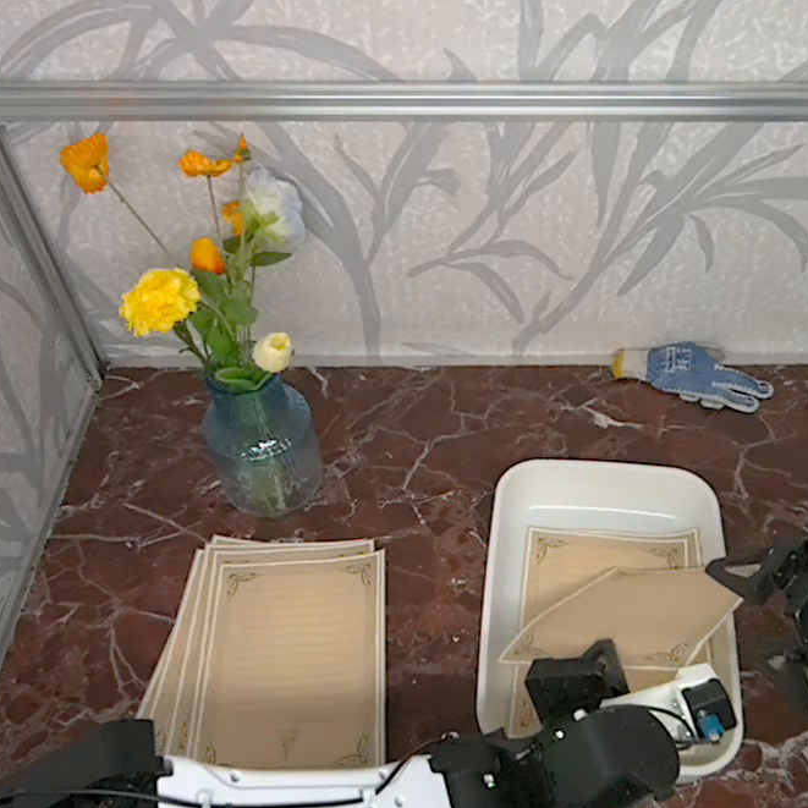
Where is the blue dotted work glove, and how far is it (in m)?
(677, 368), 1.203 m
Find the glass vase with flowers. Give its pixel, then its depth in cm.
(265, 450), 99.7 cm
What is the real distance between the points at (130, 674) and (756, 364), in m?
0.873
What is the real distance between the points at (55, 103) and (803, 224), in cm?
86.9
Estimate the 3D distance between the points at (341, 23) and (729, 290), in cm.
59.1
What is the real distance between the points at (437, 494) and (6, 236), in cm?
59.3
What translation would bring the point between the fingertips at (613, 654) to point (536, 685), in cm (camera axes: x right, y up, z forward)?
-7.2, -0.3, -8.8
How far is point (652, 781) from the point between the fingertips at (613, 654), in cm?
22.8
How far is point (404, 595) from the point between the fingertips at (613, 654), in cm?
30.2
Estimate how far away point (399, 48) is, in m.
0.943
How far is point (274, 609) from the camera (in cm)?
99.4
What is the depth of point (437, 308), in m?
1.211
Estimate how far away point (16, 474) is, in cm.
109.5
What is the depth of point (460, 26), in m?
0.927
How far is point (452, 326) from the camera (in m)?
1.235
